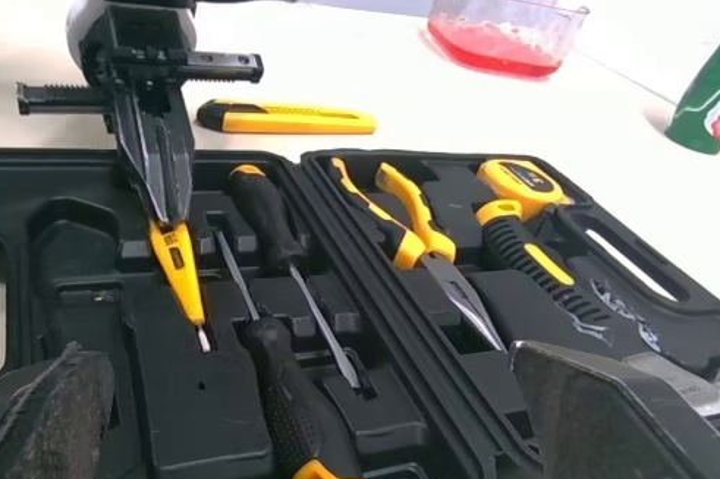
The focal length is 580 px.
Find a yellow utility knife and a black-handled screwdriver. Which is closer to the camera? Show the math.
Yellow utility knife: pixel (229, 117), depth ≈ 40.4 cm
Black-handled screwdriver: pixel (255, 195), depth ≈ 29.3 cm
Depths: 29.3 < 40.4
Answer: black-handled screwdriver
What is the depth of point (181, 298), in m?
0.234
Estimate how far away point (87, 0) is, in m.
0.264
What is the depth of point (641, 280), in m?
0.315
